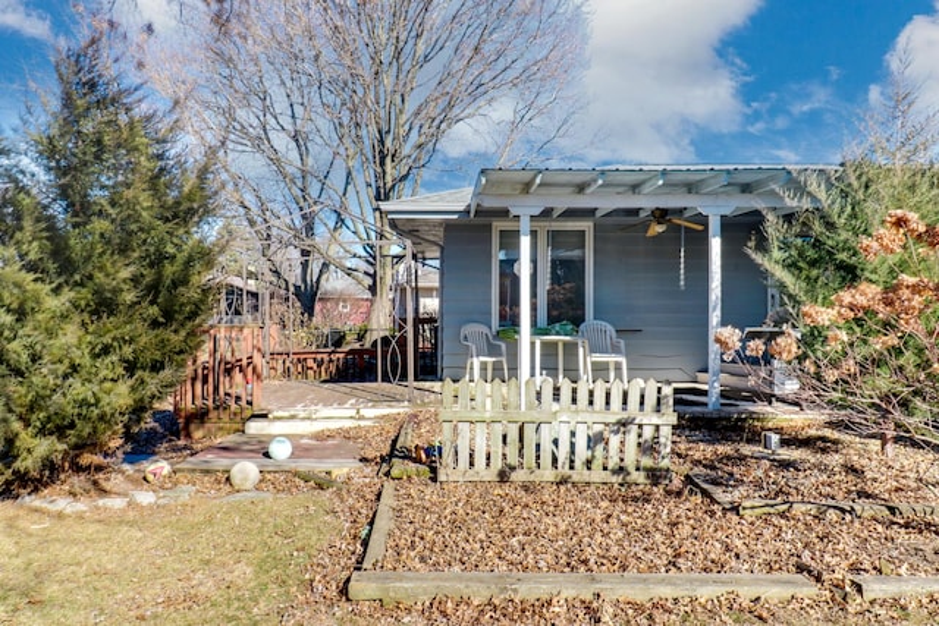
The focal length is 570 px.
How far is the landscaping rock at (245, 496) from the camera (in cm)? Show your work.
Endpoints: (223, 499), (274, 495)
Real size: about 37.7 cm
Size in the image = sqrt((274 - 223)^2 + (499 - 495)^2) = 51 px
Depth = focal length * real size / size in the image = 570 * 37.7 / 51 = 421.4 cm
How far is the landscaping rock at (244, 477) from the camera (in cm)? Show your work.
Endpoints: (228, 475), (260, 475)
Real size: about 25.3 cm
Size in the image = 260 - 228 = 32 px
Depth = focal length * real size / size in the image = 570 * 25.3 / 32 = 450.7 cm
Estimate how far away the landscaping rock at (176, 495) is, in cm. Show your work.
Endpoints: (157, 499), (196, 490)
Real size: about 29.1 cm
Size in the image = sqrt((196 - 157)^2 + (499 - 490)^2) = 40 px
Depth = focal length * real size / size in the image = 570 * 29.1 / 40 = 414.7 cm
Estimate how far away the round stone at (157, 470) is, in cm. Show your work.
Endpoints: (143, 478), (169, 464)
Real size: about 23.9 cm
Size in the image = sqrt((169 - 143)^2 + (478 - 464)^2) = 30 px
Depth = focal length * real size / size in the image = 570 * 23.9 / 30 = 454.1 cm
